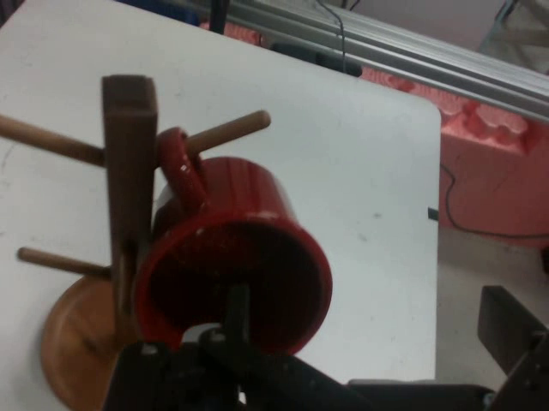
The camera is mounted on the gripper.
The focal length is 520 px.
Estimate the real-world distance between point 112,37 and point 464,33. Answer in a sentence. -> The vector from point 112,37 to point 464,33 has a length of 747 mm.
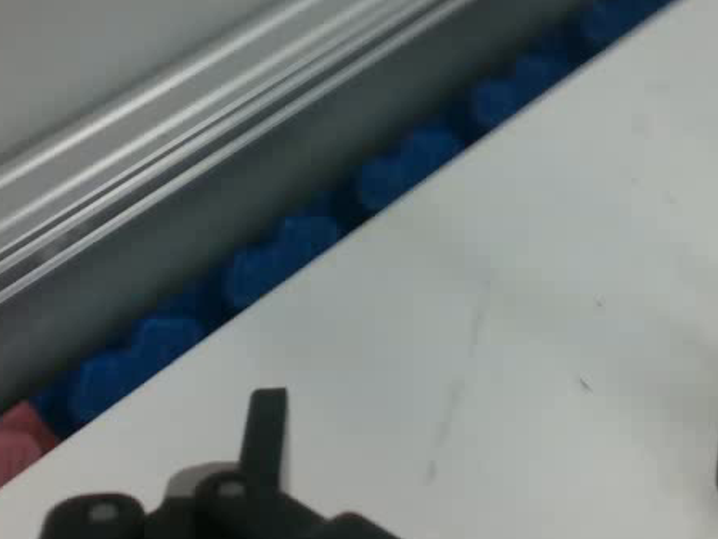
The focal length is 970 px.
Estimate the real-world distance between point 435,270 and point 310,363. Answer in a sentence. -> The vector from point 435,270 to point 310,363 has a length of 97 mm.
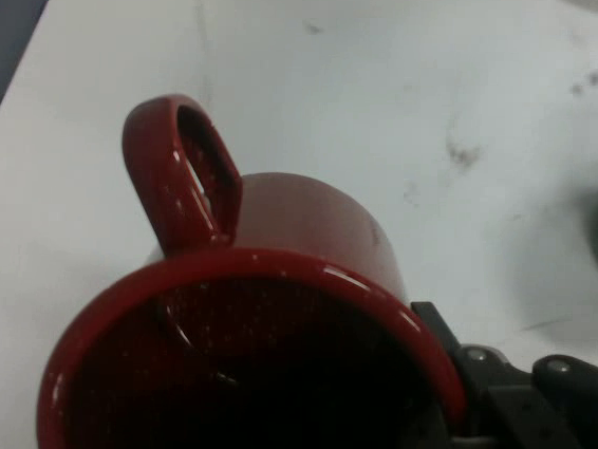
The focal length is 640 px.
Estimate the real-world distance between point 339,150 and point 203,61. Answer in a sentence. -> The vector from point 339,150 to point 203,61 has a length of 99 mm.
